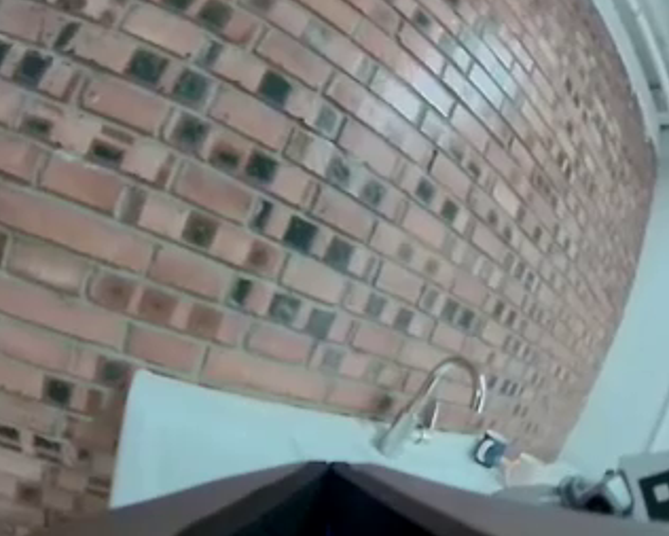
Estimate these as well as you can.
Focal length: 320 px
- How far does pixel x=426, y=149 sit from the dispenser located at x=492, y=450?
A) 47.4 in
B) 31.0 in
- B) 31.0 in
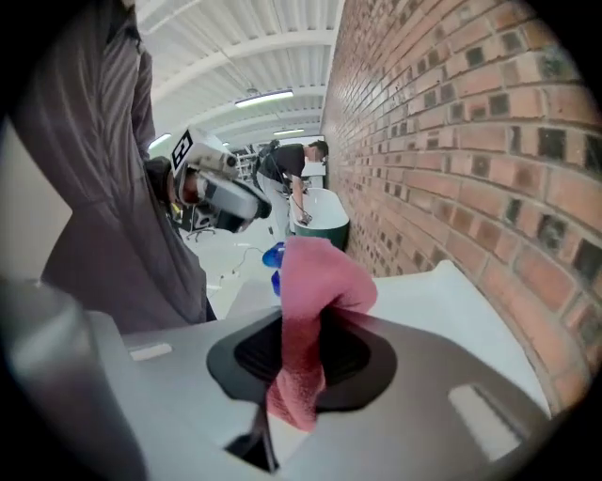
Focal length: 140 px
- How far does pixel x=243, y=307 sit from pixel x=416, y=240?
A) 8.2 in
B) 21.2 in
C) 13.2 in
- B) 21.2 in
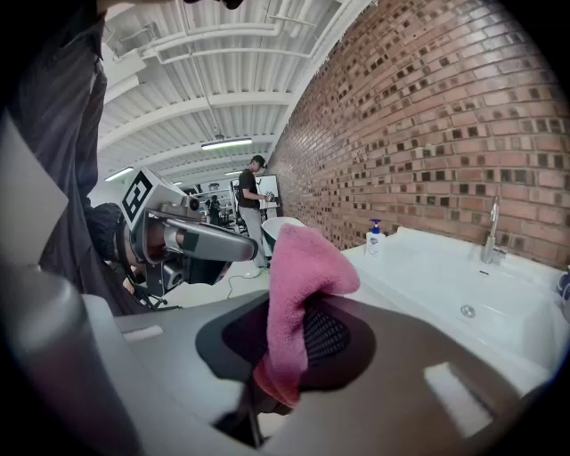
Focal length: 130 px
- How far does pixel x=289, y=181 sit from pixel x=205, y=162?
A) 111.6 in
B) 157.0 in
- B) 157.0 in
